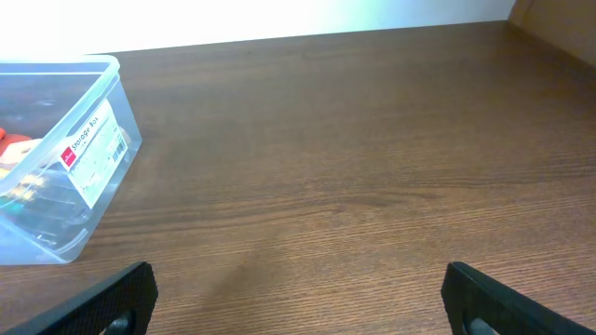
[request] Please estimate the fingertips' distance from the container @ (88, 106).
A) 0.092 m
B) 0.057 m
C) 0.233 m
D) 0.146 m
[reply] C
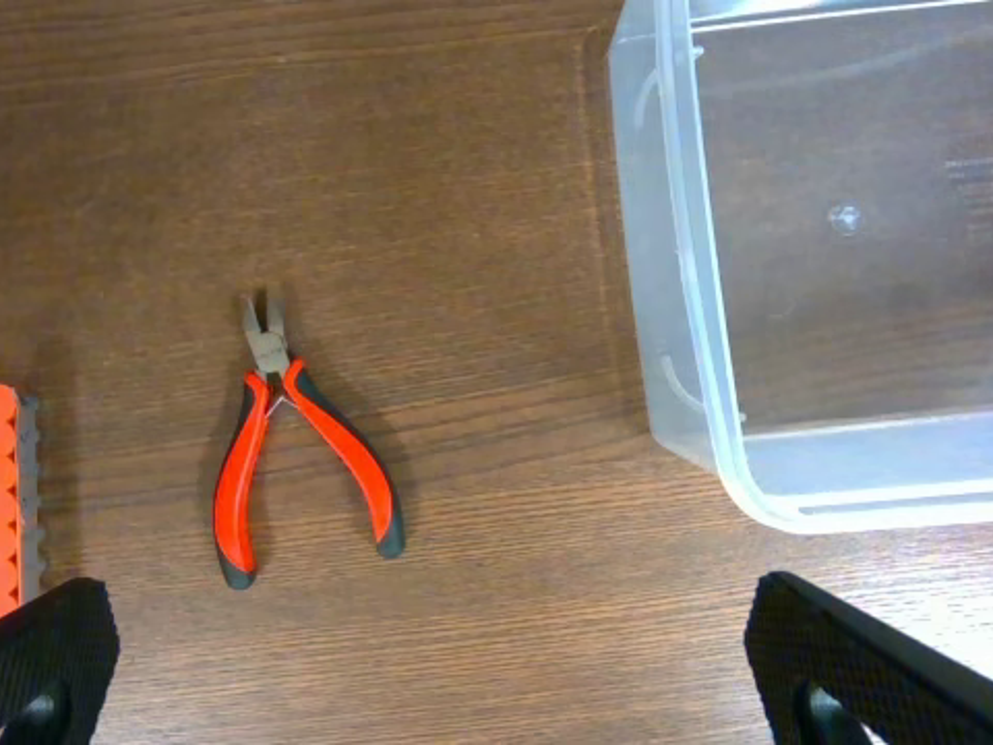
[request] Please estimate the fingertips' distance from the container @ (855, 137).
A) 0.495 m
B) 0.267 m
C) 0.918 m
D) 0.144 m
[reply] B
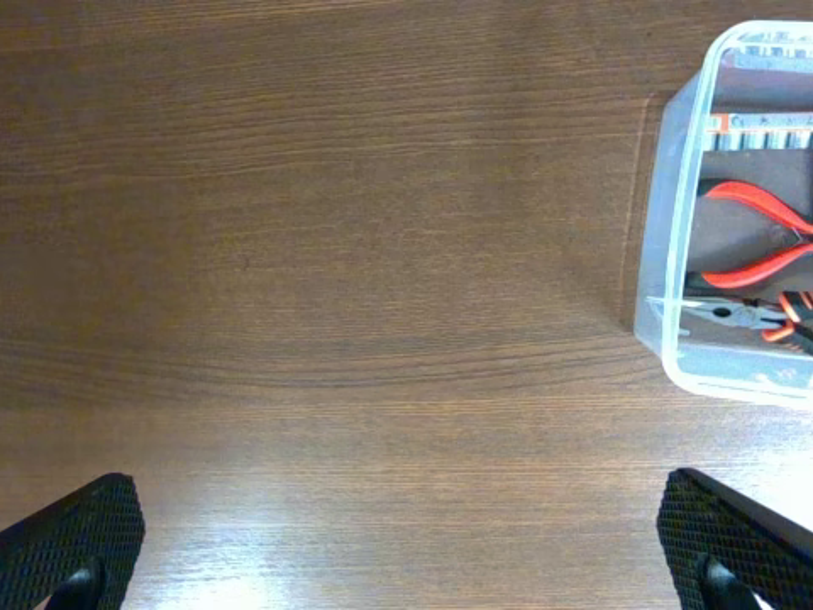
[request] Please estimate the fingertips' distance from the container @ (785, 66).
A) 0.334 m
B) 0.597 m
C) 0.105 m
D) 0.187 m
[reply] A
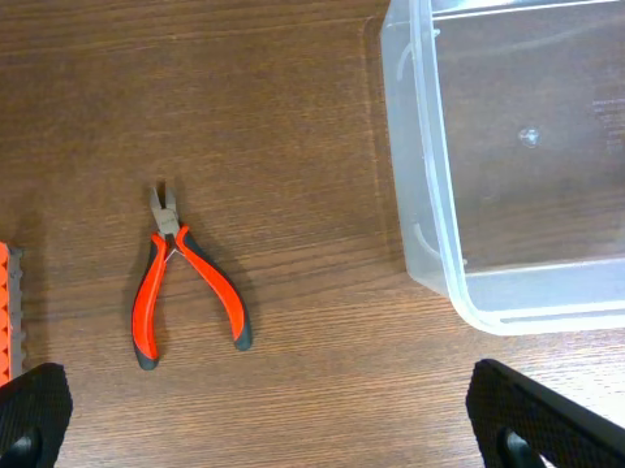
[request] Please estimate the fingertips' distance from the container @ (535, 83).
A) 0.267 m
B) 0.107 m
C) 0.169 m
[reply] A
